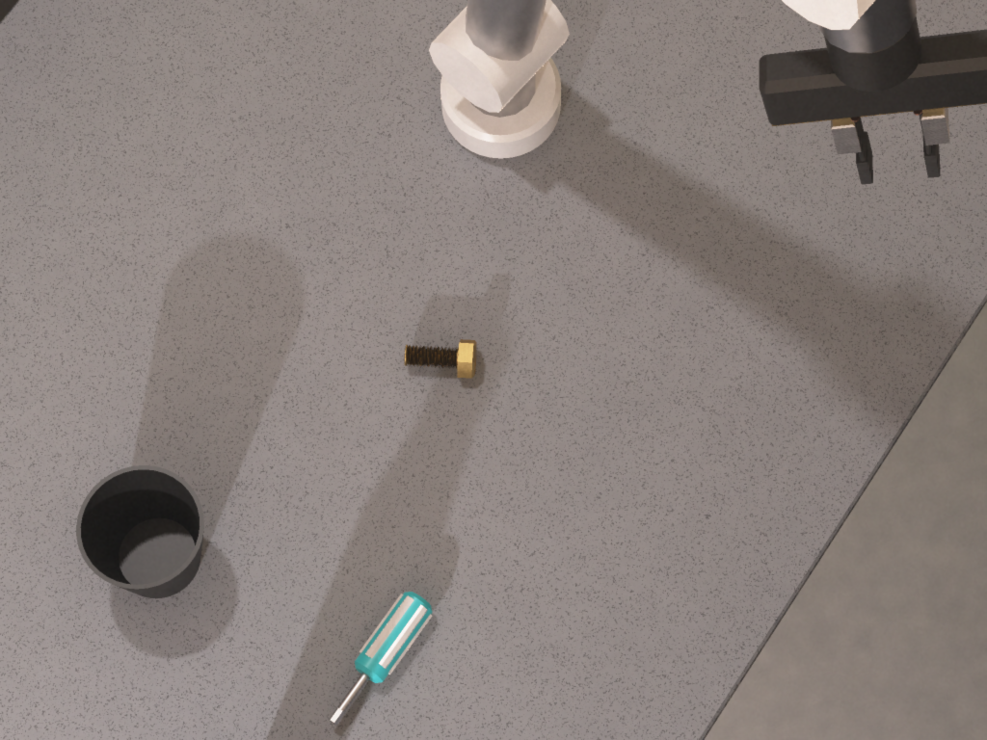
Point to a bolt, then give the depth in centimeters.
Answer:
(445, 357), 162.2 centimeters

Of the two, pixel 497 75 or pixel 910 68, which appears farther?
pixel 497 75

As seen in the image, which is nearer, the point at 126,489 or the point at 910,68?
the point at 910,68

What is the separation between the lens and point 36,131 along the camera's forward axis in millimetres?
1707

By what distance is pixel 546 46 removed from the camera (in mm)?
1598

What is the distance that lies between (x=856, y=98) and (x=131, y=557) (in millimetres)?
630

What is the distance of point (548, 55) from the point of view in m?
1.61

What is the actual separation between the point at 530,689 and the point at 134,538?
29.4 centimetres

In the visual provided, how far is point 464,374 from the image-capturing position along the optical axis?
5.317 feet

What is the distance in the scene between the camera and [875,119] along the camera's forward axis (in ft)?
5.57

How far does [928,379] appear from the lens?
5.346ft

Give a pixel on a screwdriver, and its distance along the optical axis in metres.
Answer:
[387,645], 1.547 metres

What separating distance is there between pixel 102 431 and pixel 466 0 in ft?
1.40

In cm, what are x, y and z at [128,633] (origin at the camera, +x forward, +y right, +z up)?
(157.8, -25.0, -18.1)

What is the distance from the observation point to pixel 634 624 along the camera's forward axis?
5.163 feet

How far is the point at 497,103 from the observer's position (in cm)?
159.7

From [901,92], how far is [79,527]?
62.4 cm

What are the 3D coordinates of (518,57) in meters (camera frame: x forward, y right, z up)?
(1.578, 0.017, 0.215)

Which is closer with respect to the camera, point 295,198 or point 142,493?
point 142,493
